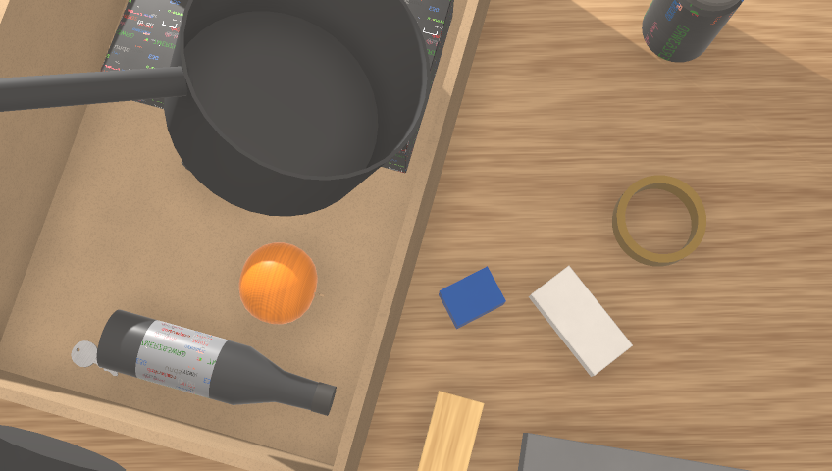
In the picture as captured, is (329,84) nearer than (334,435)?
Yes

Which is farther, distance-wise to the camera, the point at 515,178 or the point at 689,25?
the point at 515,178

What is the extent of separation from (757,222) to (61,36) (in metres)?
0.74

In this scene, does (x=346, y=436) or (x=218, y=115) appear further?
(x=218, y=115)

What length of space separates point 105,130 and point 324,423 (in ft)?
1.29

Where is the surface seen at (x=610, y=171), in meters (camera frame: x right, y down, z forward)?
(0.210, -0.069, 1.009)

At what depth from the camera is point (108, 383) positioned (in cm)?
95.8

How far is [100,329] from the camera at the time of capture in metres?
0.97

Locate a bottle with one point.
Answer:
(203, 365)

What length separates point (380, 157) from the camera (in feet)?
2.64

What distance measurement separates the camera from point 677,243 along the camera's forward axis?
0.99 meters

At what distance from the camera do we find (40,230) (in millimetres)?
988

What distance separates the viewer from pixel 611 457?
0.90 m

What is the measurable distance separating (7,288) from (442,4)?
0.52 m

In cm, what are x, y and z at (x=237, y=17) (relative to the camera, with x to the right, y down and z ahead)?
(-15.8, -19.4, 83.2)

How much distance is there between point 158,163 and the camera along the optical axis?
1.01 metres

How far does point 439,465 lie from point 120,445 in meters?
0.32

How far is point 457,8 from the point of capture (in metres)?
1.04
